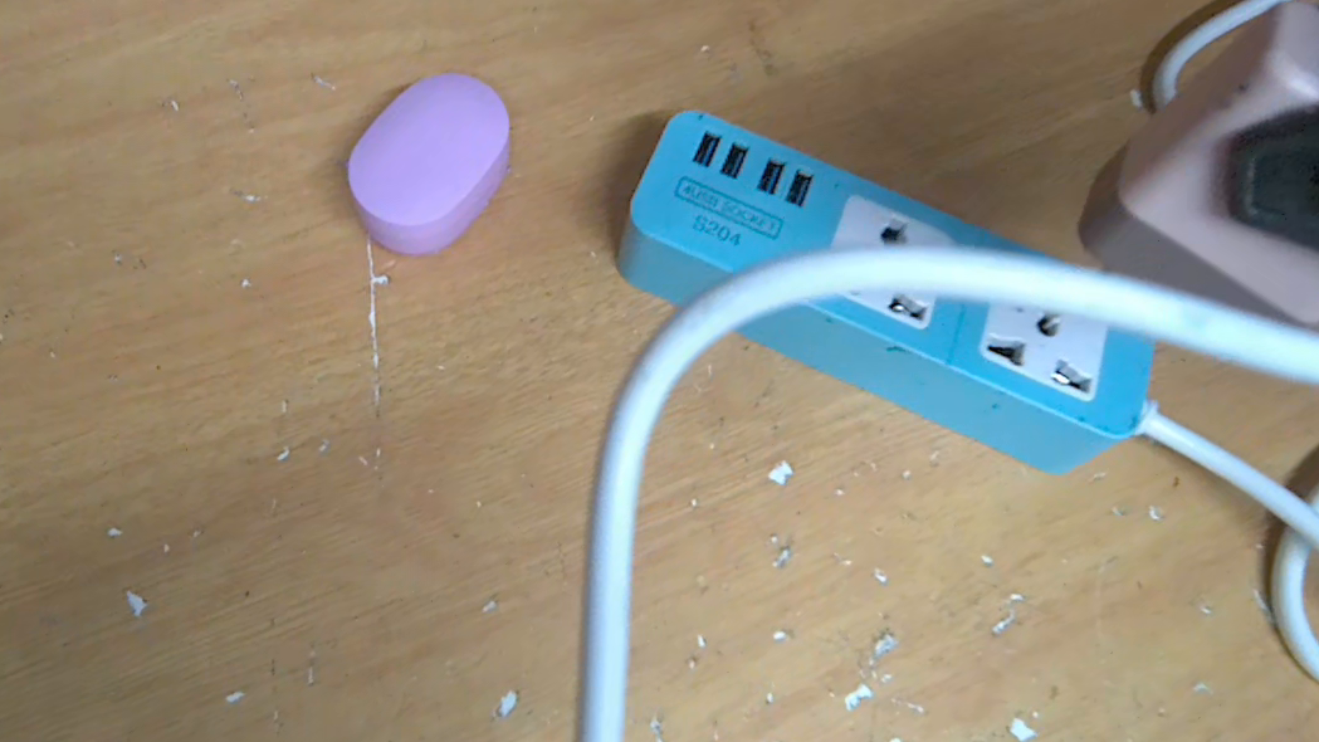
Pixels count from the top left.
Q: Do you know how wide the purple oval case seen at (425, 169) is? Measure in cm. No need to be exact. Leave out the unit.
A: 6
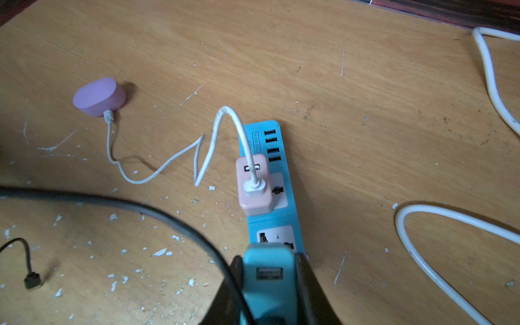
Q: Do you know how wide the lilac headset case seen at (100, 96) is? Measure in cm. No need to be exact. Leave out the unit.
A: 4
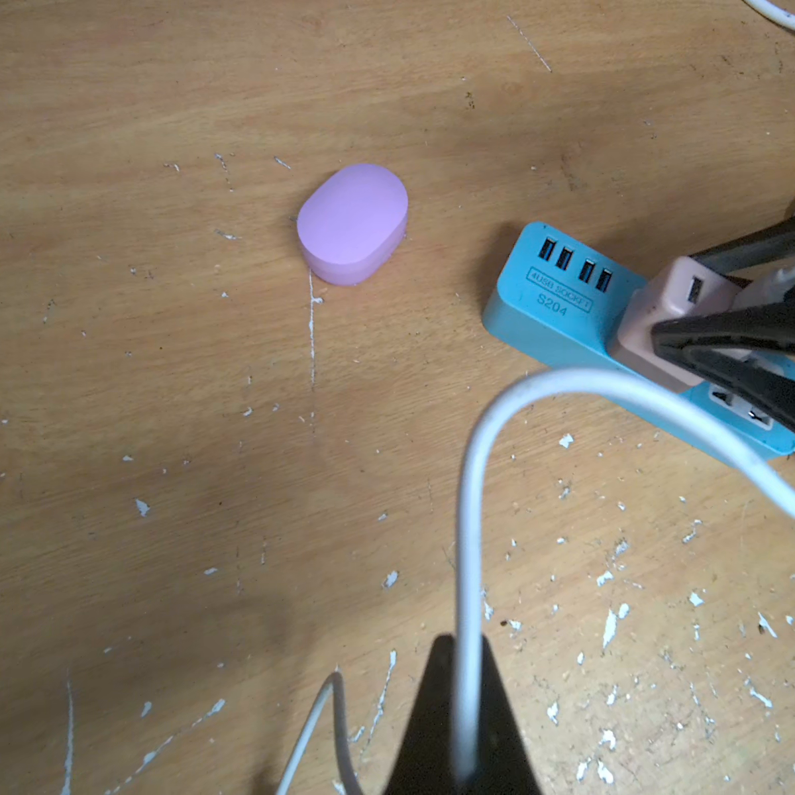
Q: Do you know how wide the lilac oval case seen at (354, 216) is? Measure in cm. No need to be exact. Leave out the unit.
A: 6
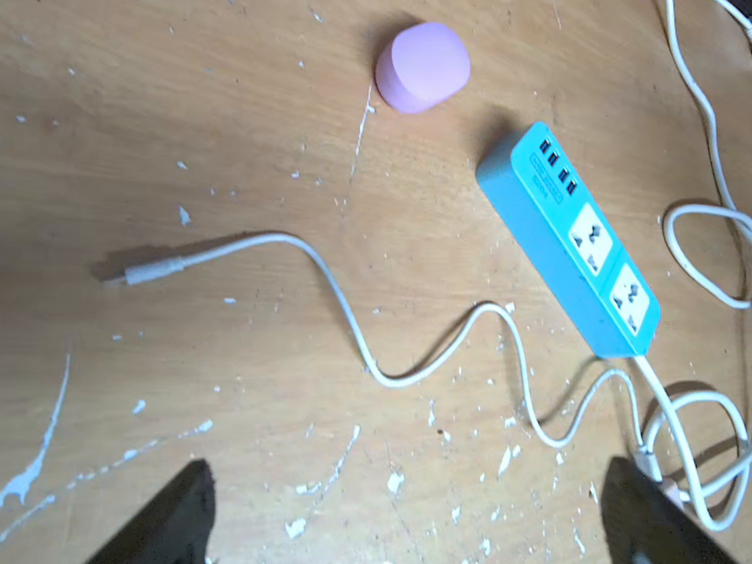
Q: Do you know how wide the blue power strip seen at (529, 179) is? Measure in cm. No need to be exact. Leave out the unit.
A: 6
